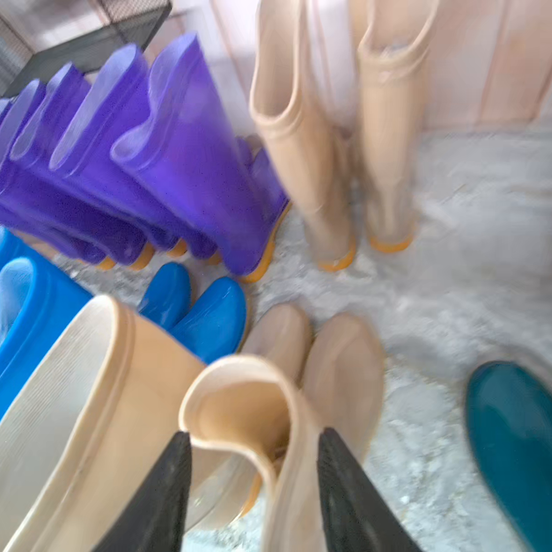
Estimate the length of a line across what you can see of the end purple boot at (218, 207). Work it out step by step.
True size ≈ 26.1 cm
Opposite edges: (149, 89), (260, 277)
Size in the image = √((260 - 149)² + (277 - 89)²) = 218 px
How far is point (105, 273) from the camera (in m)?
0.630
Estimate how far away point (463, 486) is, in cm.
29.2
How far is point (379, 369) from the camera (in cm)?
34.6
